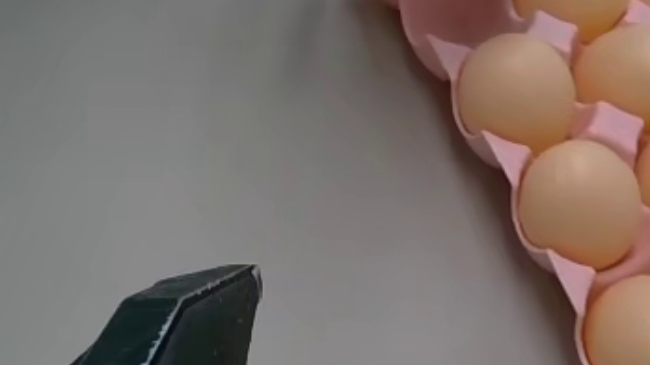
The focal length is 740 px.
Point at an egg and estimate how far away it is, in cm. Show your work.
Location: (580, 209)
Edges: (521, 180), (639, 220)
Span in the image = √((639 − 521)² + (220 − 180)²) = 125 px
Actual span ≈ 3.9 cm
Distance from the camera = focal length × actual span ÷ span in the image = 740 × 3.9 ÷ 125 = 23.1 cm
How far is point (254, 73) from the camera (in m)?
0.273
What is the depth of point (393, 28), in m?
0.306
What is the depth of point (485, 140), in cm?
24.2
